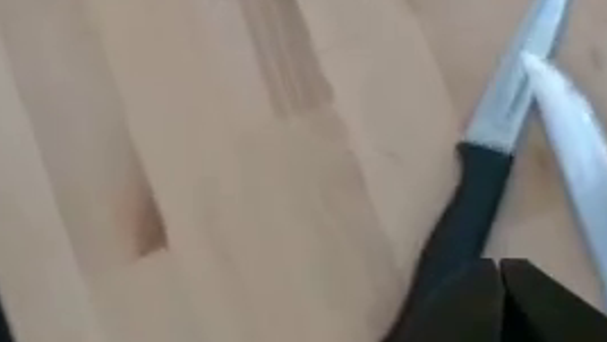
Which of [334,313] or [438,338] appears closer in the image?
[438,338]

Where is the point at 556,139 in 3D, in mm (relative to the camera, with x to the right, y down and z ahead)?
(104, -13, 285)

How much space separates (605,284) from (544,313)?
0.734 feet

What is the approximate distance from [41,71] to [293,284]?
15.6cm

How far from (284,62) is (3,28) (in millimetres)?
140

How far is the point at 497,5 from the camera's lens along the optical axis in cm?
29.4

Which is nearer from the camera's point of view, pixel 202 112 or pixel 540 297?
pixel 540 297

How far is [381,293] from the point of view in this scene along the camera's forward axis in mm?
313

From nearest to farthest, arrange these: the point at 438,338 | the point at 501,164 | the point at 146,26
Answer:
the point at 438,338 < the point at 501,164 < the point at 146,26

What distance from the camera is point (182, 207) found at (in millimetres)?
341

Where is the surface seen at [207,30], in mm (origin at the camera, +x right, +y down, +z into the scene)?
(-41, -63, 335)

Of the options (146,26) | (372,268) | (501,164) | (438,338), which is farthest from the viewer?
(146,26)

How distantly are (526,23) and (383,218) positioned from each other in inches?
4.01

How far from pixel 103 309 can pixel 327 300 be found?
0.108m

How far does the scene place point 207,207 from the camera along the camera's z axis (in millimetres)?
337

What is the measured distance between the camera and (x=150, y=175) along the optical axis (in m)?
0.346

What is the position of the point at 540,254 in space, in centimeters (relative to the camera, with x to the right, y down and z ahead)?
(9.9, 3.5, 29.1)

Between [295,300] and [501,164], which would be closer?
[501,164]

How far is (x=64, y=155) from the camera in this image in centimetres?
35.9

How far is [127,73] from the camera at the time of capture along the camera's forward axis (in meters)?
0.348

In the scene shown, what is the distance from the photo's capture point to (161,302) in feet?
1.133

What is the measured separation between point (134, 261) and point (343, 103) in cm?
12.2

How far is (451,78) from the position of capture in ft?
0.987
